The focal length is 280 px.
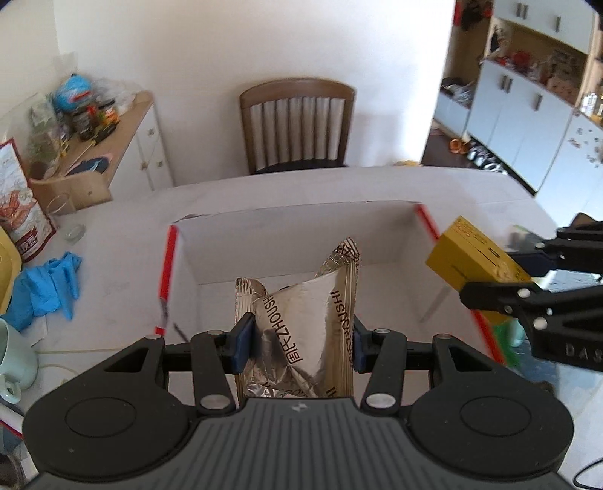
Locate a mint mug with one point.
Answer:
[11, 358]

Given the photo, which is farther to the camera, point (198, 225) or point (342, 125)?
point (342, 125)

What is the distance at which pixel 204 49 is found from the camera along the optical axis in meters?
0.744

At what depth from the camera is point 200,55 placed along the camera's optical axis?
75.3cm

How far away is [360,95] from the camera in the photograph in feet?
3.404

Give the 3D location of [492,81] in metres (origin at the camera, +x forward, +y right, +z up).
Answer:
(1.606, 1.594, 1.419)

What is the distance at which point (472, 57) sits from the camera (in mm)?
1866

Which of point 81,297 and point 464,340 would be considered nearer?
point 464,340

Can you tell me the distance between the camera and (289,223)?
0.971ft

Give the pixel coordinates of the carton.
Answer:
(475, 256)

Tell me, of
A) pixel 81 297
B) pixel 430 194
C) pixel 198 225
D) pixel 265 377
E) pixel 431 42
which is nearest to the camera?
pixel 265 377

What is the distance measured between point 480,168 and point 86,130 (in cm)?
260.5

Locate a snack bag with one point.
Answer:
(19,211)

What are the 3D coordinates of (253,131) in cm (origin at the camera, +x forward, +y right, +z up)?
(96.7, -16.7, 44.5)

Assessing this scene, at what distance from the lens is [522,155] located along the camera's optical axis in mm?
1593

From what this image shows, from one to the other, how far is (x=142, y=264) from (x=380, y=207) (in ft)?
1.064

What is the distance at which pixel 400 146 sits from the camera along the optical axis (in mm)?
1290

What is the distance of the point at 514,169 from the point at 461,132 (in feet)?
2.252

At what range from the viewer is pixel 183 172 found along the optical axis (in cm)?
107.8

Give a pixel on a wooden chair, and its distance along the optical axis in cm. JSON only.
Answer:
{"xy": [298, 124], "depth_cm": 101.6}

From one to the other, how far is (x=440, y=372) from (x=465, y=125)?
2801mm

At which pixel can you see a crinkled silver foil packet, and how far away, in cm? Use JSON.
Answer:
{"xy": [302, 320], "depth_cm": 11.7}
